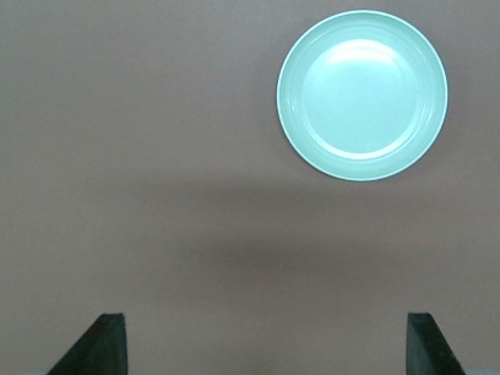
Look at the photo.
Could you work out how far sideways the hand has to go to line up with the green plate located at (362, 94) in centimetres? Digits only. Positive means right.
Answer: 8.6
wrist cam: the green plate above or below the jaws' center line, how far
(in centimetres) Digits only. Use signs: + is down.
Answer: -8.5
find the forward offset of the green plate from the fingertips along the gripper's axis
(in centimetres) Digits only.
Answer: 41.5
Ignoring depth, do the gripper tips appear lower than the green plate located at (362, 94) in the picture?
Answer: yes
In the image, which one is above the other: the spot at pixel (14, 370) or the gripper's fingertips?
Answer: the gripper's fingertips
